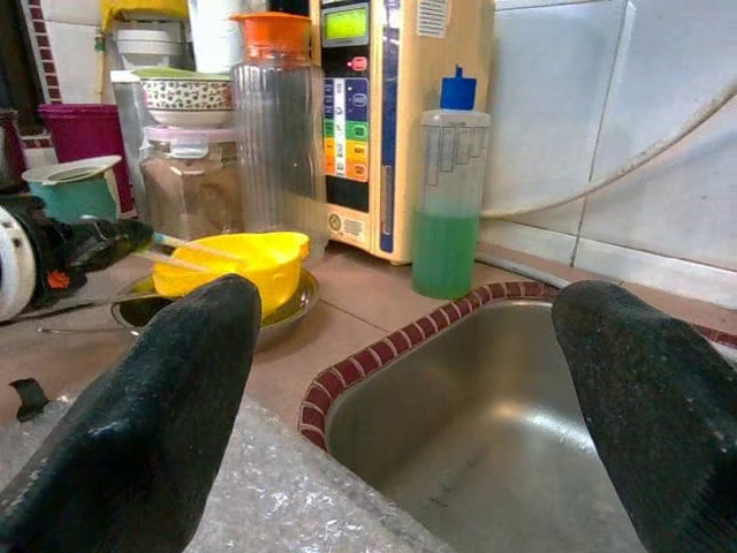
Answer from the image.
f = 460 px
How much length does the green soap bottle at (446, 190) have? Around 0.205 m.
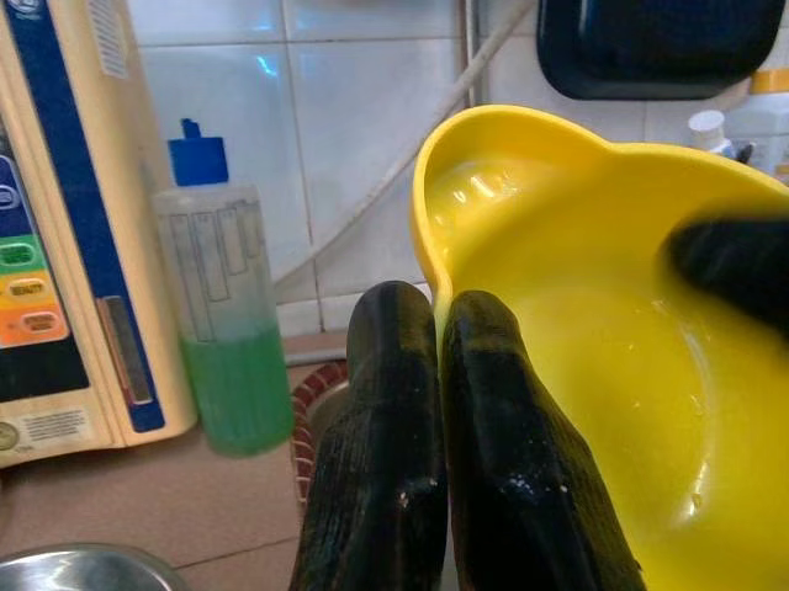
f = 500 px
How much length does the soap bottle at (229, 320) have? Around 0.206 m.
